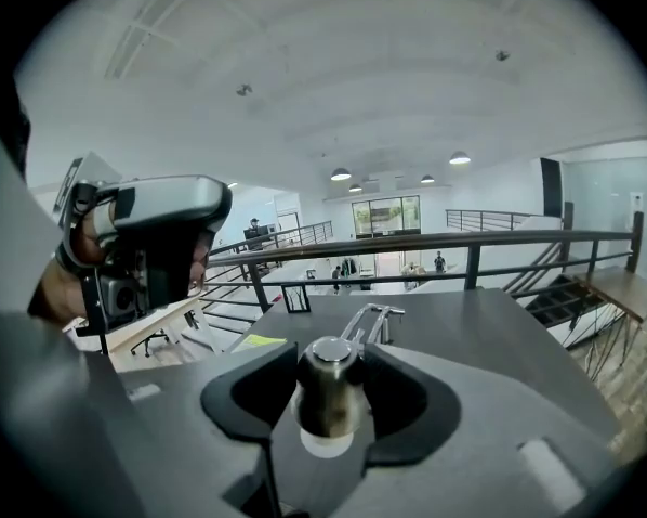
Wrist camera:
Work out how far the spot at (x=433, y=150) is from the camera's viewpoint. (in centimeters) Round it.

Its depth is about 405 cm.

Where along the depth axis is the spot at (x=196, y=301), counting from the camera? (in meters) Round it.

It's roughly 1.08 m from the lens.

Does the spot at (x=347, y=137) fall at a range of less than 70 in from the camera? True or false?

false

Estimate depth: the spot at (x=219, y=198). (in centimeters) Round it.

Maybe 9 cm.

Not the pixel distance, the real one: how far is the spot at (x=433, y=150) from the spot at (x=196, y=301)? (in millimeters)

The distance is about 6655 mm.

